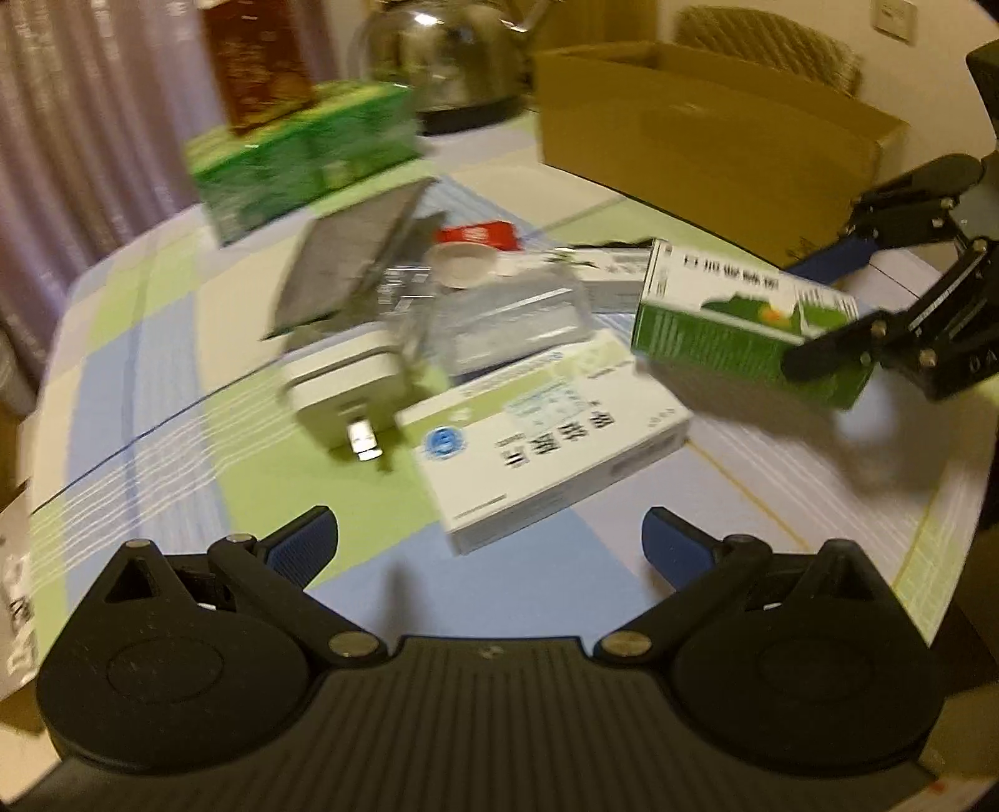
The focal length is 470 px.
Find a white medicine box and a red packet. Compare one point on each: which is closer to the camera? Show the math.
White medicine box: pixel (543, 430), depth ≈ 20.7 cm
Red packet: pixel (477, 235), depth ≈ 33.1 cm
Compare the depths: 20.7 < 33.1
Closer: white medicine box
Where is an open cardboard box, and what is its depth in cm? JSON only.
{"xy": [705, 144], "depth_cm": 27.6}
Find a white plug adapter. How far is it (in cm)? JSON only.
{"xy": [343, 393], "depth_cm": 19.4}
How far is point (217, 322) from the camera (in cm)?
34.0
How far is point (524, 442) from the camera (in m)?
0.204
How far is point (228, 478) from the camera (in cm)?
23.6
